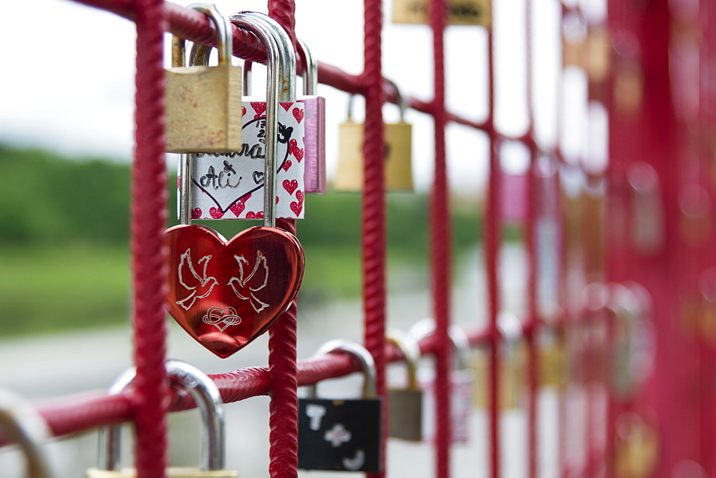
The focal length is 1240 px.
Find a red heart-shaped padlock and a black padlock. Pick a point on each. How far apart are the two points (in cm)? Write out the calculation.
Red heart-shaped padlock: pixel (230, 282), depth ≈ 42.0 cm
Black padlock: pixel (341, 423), depth ≈ 49.5 cm
Gap across the image ≈ 7.0 cm
Depth gap = 49.5 - 42.0 = 7.5 cm
Total distance = √(gap across the image² + depth gap²) = √(7.0² + 7.5²) = 10.3 cm
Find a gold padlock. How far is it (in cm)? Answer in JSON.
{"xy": [392, 153], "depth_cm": 57.1}
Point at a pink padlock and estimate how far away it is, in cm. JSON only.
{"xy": [313, 124], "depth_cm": 44.9}
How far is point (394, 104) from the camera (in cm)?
58.3
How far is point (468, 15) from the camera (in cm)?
65.9
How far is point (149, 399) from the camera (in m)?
0.387
